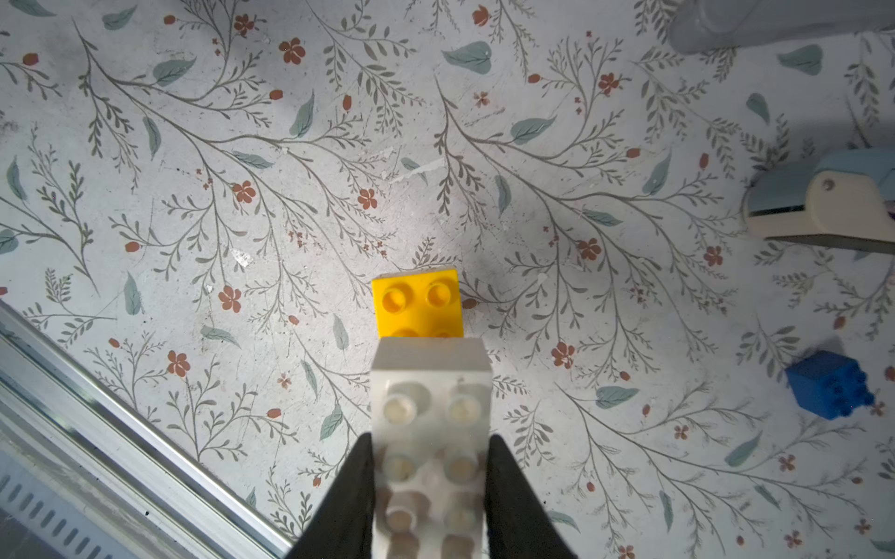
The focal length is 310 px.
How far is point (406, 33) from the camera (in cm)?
21.3
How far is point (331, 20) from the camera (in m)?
0.212
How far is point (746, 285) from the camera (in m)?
0.231
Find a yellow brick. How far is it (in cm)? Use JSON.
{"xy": [417, 301], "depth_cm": 11.6}
